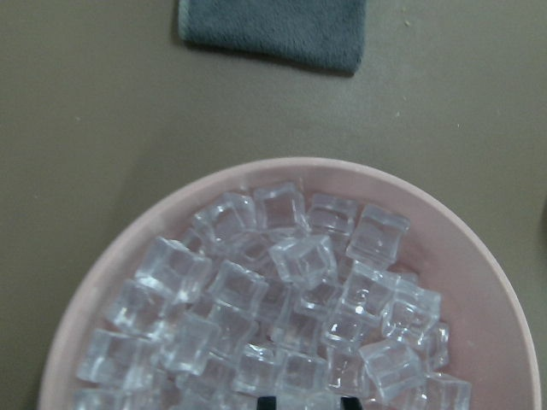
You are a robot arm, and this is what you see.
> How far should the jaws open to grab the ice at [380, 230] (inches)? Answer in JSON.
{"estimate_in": 0.9}
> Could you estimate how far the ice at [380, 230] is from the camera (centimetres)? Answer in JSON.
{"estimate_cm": 19.2}
